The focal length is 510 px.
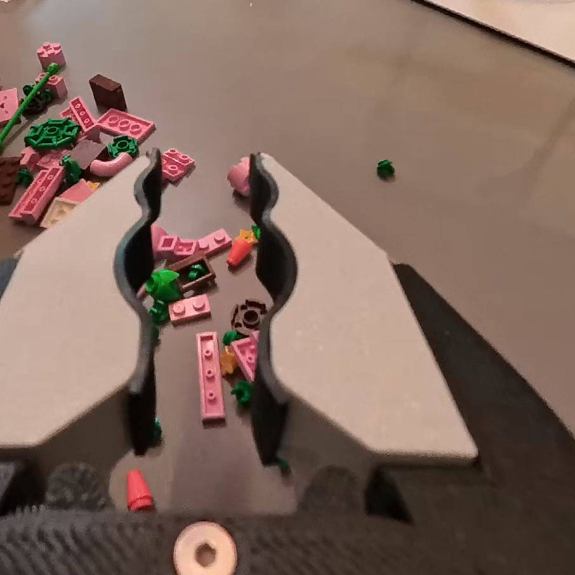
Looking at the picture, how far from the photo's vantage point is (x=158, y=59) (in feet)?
0.988

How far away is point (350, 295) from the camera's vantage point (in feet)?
0.295

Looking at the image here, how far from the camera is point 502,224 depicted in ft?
0.765

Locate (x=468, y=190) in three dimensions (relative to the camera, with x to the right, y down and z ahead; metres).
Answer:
(0.080, -0.047, 0.243)

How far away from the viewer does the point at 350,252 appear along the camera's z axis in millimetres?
99

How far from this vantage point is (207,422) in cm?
18.3

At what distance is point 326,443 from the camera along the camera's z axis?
0.073m

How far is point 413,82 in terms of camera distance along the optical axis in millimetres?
288

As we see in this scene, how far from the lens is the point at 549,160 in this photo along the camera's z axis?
0.254 meters

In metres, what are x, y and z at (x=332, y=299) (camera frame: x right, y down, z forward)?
(0.007, 0.001, 0.089)

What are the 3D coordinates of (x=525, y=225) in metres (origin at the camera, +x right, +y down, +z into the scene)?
(0.099, -0.029, 0.233)

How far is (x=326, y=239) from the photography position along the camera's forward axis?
0.101 m
